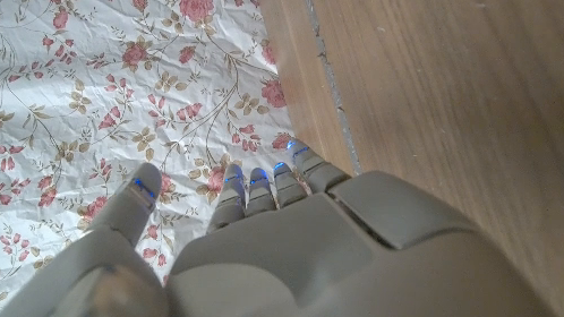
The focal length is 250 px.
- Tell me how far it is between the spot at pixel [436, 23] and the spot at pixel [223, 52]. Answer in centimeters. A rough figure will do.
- It's about 49 cm.
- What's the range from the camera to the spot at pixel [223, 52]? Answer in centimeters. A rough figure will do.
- Somewhere near 56 cm.
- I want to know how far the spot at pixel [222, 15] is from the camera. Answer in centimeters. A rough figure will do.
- Roughly 57 cm.
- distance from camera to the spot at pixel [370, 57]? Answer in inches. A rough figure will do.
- Roughly 8 in from the viewpoint.
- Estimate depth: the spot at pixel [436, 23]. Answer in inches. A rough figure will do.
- Close to 6 in.
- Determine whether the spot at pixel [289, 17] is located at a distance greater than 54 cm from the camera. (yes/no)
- No.
